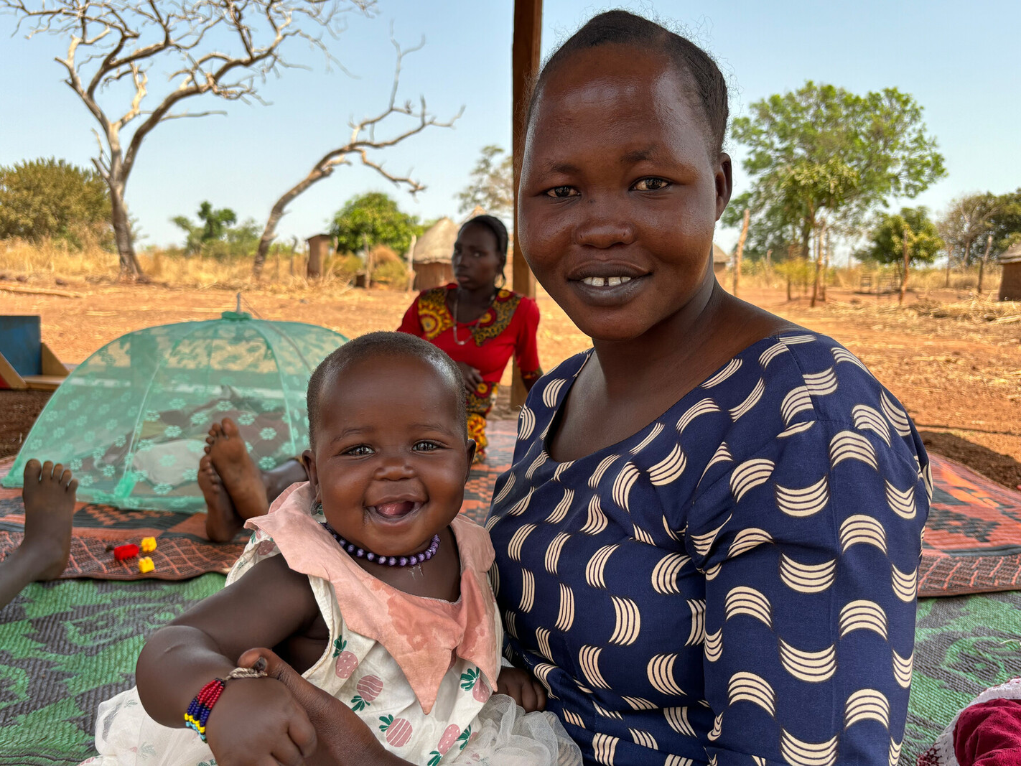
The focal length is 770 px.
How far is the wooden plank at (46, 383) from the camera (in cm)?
690.2
